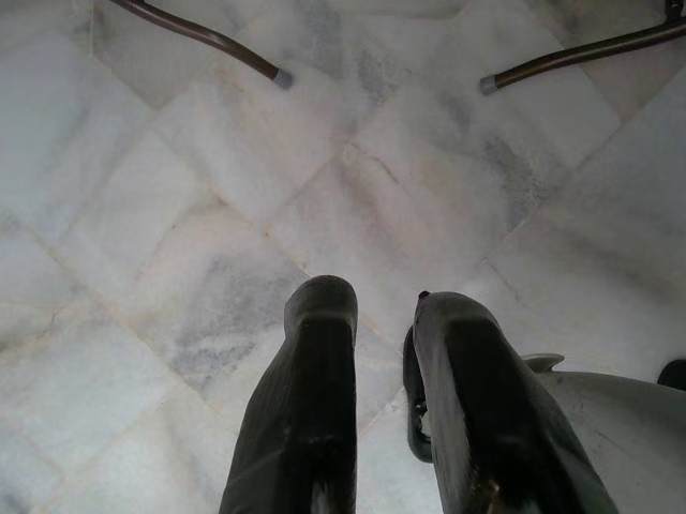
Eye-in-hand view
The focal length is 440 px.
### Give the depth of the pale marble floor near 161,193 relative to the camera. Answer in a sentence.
From the viewpoint of this photo, the pale marble floor near 161,193 is 71.9 centimeters away.

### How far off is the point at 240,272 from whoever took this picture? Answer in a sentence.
Looking through the camera, the point at 240,272 is about 69.2 centimeters away.

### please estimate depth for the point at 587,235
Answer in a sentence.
The distance between the lens and the point at 587,235 is 65.8 centimeters.

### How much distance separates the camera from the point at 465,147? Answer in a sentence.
Relative to the camera, the point at 465,147 sits at a depth of 69.1 centimeters.

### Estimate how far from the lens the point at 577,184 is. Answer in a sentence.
In this image, the depth of the point at 577,184 is roughly 66.9 centimeters.

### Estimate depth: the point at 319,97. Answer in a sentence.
The point at 319,97 sits 72.0 centimeters from the camera.

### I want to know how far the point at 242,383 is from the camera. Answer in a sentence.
The distance from the camera to the point at 242,383 comes out to 67.0 centimeters.

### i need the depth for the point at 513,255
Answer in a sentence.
The point at 513,255 has a depth from the camera of 66.3 centimeters.

